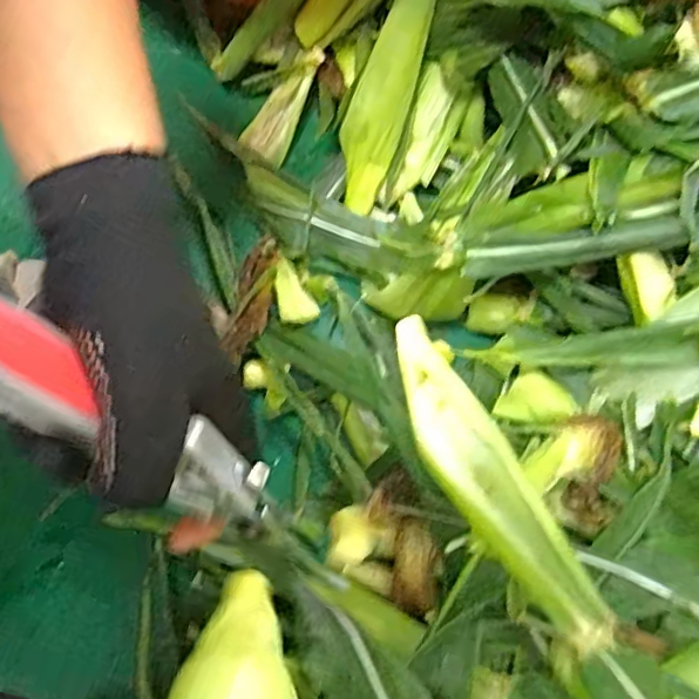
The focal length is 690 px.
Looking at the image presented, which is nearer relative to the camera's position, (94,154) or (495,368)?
(94,154)

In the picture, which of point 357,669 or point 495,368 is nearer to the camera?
point 357,669

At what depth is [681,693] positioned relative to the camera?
349 millimetres

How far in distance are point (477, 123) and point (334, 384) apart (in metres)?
0.21

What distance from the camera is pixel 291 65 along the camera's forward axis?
520 millimetres

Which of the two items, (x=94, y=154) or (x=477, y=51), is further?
(x=477, y=51)

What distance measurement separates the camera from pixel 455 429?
41.7 centimetres

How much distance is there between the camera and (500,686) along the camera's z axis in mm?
371

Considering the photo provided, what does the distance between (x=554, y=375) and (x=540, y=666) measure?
6.41 inches

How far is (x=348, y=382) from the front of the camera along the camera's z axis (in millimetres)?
456

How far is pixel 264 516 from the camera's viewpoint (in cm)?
27.9

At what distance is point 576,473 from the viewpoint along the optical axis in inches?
15.34

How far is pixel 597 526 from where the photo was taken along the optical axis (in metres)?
0.38

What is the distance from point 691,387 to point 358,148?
0.870ft

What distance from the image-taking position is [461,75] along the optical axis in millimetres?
483

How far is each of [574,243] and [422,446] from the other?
5.63 inches

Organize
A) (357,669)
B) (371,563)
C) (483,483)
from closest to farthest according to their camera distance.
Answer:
(357,669), (483,483), (371,563)

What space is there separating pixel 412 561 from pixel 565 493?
98 millimetres

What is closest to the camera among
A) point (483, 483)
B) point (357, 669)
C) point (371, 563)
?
point (357, 669)

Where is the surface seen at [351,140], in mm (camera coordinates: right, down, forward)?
(1, -148, 488)

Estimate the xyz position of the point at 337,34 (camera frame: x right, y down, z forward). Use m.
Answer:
(-0.009, -0.230, 0.506)

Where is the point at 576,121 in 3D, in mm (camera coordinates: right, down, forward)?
(138, -139, 422)

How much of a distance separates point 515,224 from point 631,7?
14.6 cm
